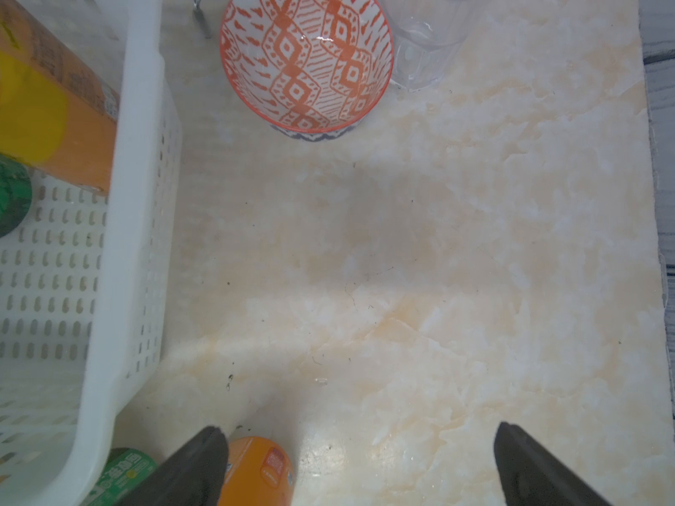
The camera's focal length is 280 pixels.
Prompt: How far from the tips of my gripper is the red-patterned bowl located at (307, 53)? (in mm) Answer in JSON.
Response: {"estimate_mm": 257}

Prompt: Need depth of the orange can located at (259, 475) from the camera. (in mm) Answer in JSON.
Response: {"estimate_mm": 178}

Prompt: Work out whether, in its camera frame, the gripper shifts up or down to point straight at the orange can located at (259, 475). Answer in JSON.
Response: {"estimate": "down"}

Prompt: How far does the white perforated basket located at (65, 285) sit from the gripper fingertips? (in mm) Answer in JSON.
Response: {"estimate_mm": 254}

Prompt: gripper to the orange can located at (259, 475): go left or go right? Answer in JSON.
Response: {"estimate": "left"}

